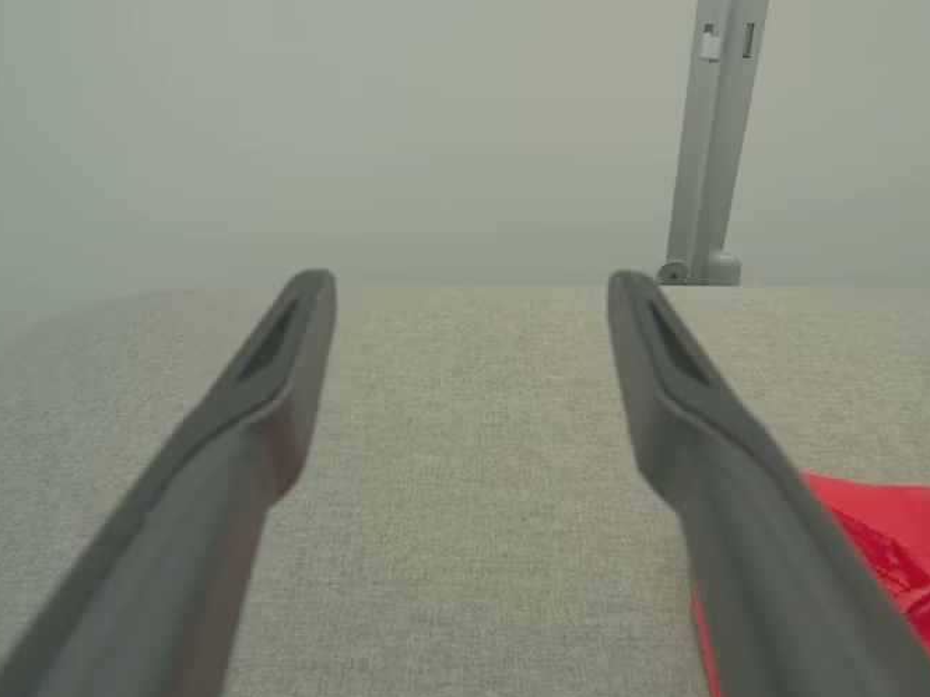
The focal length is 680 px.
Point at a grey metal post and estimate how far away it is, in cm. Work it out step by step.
Pixel: (727, 44)
Endpoints: (696, 23), (763, 31)
Apparent size = √((763 − 696)² + (31 − 23)²) = 67 px
Physical size ≈ 7.1 cm
Depth = focal length × physical size ÷ apparent size = 680 × 7.1 ÷ 67 = 72.1 cm
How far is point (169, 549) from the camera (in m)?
0.06
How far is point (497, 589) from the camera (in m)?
0.26
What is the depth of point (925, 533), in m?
0.23
